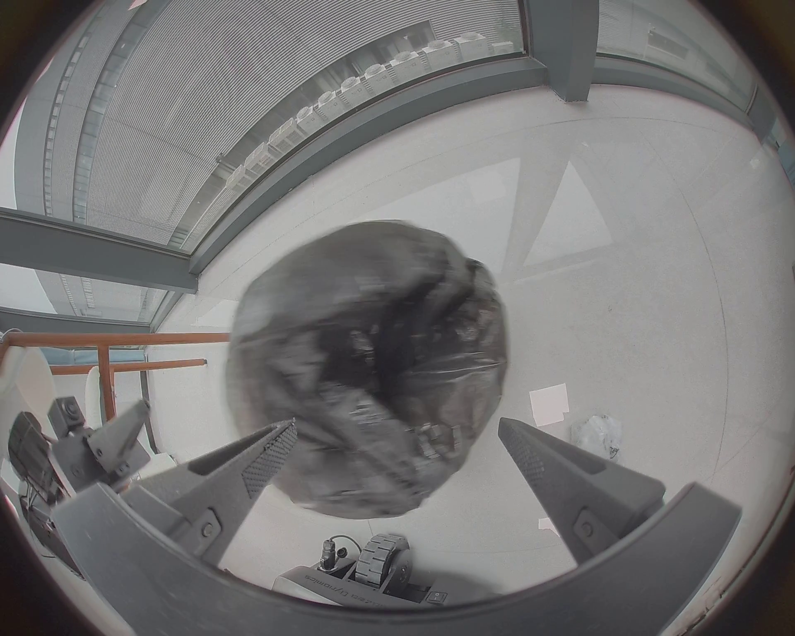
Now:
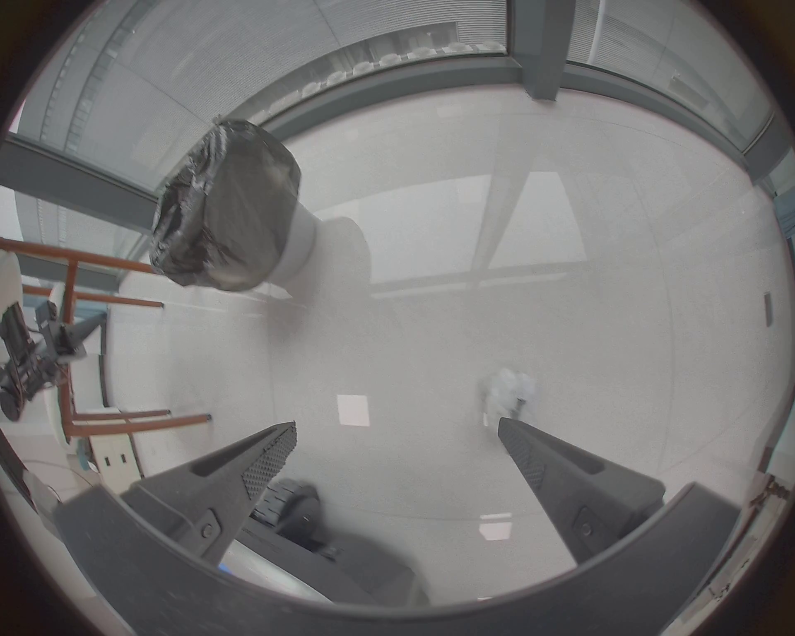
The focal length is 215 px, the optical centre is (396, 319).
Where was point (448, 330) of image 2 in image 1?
[534, 381]
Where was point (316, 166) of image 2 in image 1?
[353, 206]
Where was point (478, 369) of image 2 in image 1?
[565, 415]
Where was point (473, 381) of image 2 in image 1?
[561, 426]
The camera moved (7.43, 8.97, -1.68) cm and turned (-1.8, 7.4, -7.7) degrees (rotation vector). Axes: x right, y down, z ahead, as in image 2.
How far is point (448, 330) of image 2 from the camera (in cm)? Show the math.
Match in image 1: (534, 381)
Lens distortion: too large to triangulate
Estimated depth ≈ 32.1 cm
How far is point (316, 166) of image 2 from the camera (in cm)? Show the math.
Match in image 1: (353, 206)
Lens distortion: too large to triangulate
Estimated depth ≈ 42.4 cm
